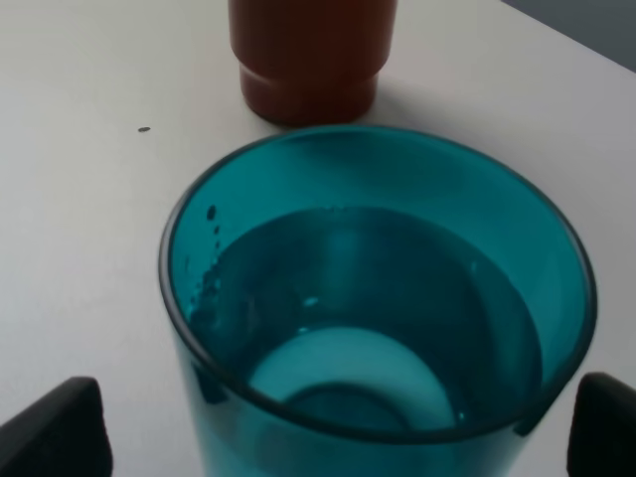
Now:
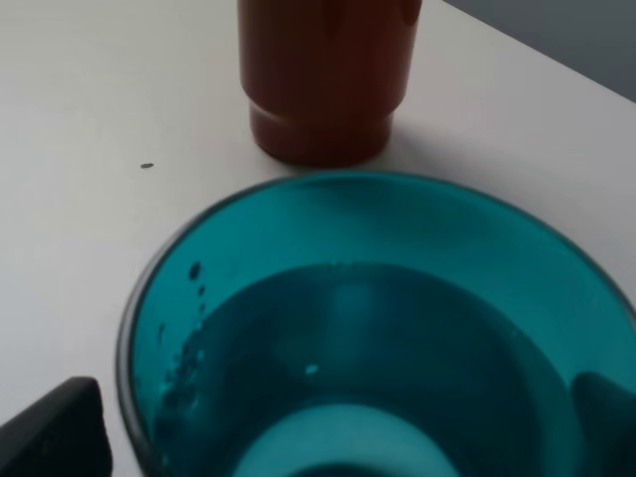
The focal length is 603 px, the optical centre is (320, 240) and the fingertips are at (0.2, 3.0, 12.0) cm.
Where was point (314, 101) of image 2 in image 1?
[303, 64]
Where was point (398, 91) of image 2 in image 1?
[383, 53]
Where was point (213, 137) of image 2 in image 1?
[206, 101]
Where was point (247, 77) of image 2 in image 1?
[238, 42]
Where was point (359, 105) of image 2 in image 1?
[346, 66]
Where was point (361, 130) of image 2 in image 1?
[348, 90]
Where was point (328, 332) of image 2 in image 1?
[325, 269]
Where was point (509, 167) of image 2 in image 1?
[489, 122]
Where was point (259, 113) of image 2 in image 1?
[250, 77]
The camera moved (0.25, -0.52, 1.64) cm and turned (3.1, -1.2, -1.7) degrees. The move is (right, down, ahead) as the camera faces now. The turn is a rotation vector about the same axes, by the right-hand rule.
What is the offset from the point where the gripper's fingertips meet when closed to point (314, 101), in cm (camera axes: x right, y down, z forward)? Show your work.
Match in image 1: (303, 64)
Lens distortion: small
With the camera's turn undone = (303, 64) rotated by (-3.1, 1.2, 1.7) degrees = (320, 99)
Disparity in x = 320 − 314 = 6 px, too small to triangulate
Estimated depth ≈ 25.4 cm
Right of the camera = (x − centre x) × depth / focal length = (314 − 320) × 25.4 / 603 = -0.3 cm
Down from the camera = (y − centre y) × depth / focal length = (101 − 240) × 25.4 / 603 = -5.9 cm
Offset = (right, down, depth) − fingertips = (-0.3, -5.9, 25.4) − (0.2, 3.0, 12.0) = (-0.5, -8.9, 13.4) cm
If I closed now, would that point be between the fingertips? no
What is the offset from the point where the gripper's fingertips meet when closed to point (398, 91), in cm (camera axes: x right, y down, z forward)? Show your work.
Match in image 1: (383, 53)
Lens distortion: small
With the camera's turn undone = (383, 53) rotated by (-3.1, 1.2, 1.7) degrees = (400, 90)
Disparity in x = 400 − 398 = 2 px, too small to triangulate
Estimated depth ≈ 26.9 cm
Right of the camera = (x − centre x) × depth / focal length = (398 − 320) × 26.9 / 603 = 3.5 cm
Down from the camera = (y − centre y) × depth / focal length = (91 − 240) × 26.9 / 603 = -6.6 cm
Offset = (right, down, depth) − fingertips = (3.5, -6.6, 26.9) − (0.2, 3.0, 12.0) = (3.3, -9.6, 14.9) cm
If I closed now, would that point be between the fingertips? no
